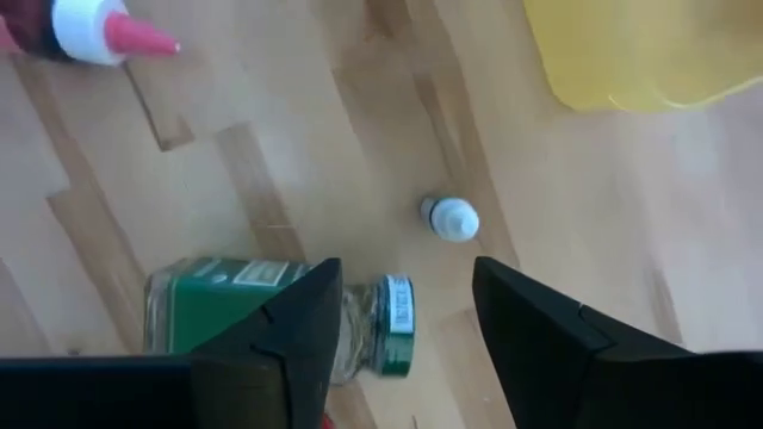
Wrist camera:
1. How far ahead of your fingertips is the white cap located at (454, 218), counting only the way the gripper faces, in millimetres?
Around 47 mm.
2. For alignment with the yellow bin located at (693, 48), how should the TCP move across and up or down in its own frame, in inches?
Right by 5.5 in, up by 2.6 in.
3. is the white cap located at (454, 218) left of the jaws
No.
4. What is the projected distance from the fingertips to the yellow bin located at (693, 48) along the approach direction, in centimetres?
Around 10.4 cm.
